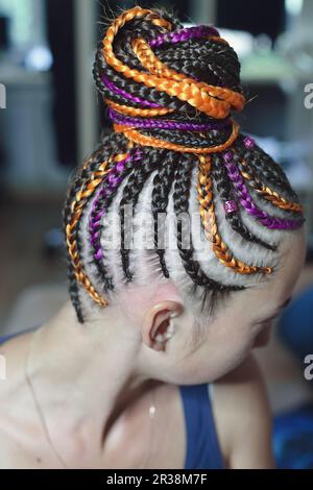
> How much length does the top knot bun at pixel (x=167, y=67) have?
About 12.5 cm.
